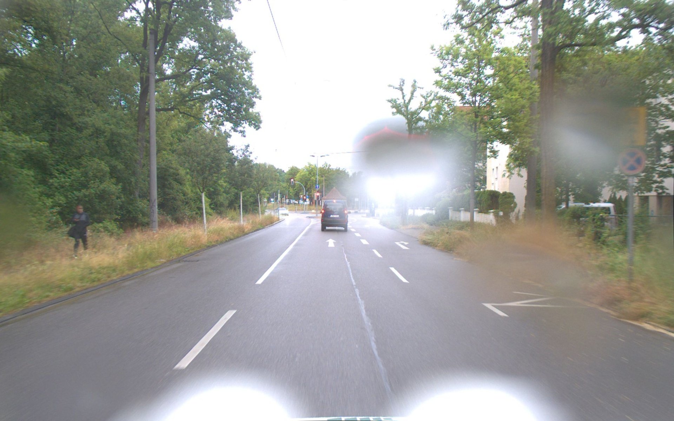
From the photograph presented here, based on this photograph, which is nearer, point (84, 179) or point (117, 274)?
point (117, 274)

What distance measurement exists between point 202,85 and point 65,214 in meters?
13.9

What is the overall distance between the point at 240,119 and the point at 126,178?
9003 millimetres

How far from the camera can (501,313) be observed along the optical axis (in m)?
8.92

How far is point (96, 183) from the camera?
87.1ft

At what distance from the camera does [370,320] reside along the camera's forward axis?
8028mm

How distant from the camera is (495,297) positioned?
10473 mm

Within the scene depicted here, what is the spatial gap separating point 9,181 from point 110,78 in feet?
86.4

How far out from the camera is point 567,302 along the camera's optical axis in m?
10.3

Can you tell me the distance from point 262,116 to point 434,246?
18327mm

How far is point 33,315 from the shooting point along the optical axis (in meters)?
8.66

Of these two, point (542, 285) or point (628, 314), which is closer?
point (628, 314)

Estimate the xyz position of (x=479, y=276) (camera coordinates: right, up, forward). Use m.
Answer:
(3.36, -1.61, 13.87)

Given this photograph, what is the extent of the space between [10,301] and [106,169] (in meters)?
19.2

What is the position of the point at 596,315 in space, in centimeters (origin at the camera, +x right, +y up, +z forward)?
(395, -160, 881)

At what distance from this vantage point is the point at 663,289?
8.64 meters

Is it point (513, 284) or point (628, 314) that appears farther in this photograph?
point (513, 284)

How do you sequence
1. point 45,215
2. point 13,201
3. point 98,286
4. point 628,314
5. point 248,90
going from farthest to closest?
point 248,90 > point 45,215 > point 13,201 > point 98,286 > point 628,314

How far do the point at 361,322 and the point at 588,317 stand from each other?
3.66 m

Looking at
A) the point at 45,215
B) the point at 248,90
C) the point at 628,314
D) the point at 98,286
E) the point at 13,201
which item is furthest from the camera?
the point at 248,90

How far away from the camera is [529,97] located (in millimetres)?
21229

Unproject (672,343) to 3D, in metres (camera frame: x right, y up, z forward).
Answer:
(4.10, -1.61, 7.04)

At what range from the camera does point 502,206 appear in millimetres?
34257
